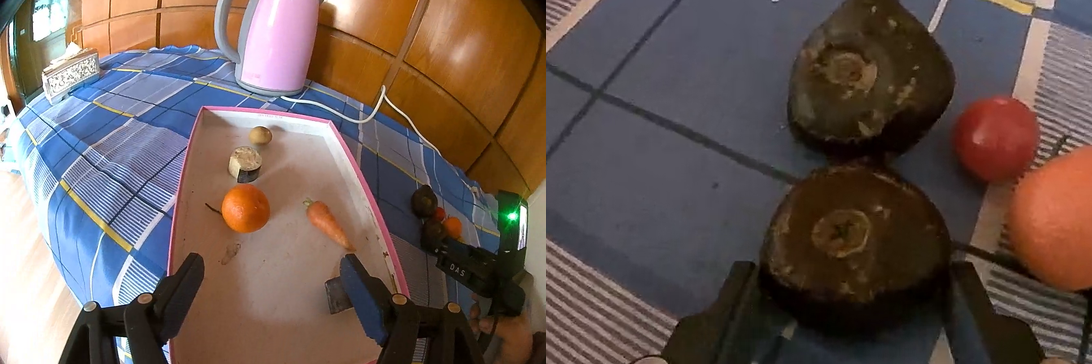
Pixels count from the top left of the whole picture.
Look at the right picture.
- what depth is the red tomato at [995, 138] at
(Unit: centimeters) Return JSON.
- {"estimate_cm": 13.4}
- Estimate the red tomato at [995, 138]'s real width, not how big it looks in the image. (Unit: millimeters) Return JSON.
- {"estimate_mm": 25}
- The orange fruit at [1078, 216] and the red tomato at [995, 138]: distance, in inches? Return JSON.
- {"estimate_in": 1.3}
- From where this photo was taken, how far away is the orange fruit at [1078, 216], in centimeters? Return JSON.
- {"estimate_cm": 10.9}
